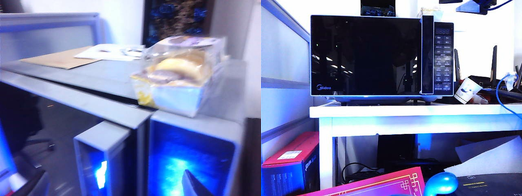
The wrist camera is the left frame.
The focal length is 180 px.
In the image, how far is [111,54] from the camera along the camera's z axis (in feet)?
1.478

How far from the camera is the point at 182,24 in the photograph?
0.622 meters

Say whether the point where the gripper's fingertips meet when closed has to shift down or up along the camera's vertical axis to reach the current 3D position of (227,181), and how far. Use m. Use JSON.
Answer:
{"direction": "down", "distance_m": 0.038}

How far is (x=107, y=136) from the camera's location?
6.49 inches

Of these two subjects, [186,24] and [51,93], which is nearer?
[51,93]

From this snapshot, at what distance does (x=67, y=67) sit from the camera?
0.345 metres

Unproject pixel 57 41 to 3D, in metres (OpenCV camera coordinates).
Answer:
(-0.282, -0.209, 0.696)

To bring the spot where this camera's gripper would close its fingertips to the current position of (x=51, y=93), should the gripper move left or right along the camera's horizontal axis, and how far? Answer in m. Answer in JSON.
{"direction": "left", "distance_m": 0.096}

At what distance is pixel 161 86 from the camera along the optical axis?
17.0 cm

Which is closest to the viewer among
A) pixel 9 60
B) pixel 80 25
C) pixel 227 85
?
pixel 227 85

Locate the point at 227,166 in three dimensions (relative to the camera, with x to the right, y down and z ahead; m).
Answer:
(0.081, 0.059, 0.160)

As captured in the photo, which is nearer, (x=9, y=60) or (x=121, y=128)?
(x=121, y=128)

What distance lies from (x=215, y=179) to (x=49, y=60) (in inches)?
14.62

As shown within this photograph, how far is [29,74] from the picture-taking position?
31.3 centimetres

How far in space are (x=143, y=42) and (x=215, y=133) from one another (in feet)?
1.840

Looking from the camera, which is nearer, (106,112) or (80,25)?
(106,112)

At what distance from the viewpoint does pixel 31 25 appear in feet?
1.953

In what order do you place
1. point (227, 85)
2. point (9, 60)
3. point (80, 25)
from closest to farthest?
point (227, 85) < point (9, 60) < point (80, 25)

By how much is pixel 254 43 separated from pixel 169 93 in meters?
0.439

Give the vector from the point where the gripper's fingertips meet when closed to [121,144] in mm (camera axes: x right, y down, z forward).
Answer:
(-1, 6, 72)

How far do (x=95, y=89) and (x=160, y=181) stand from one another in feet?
0.457

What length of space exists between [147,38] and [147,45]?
2.6cm

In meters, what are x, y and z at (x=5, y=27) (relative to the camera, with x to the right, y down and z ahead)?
(-0.364, -0.198, 0.529)

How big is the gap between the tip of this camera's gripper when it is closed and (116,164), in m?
0.077

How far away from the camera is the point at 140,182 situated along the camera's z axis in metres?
0.206

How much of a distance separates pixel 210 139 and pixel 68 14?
28.61 inches

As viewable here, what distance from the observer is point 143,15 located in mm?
651
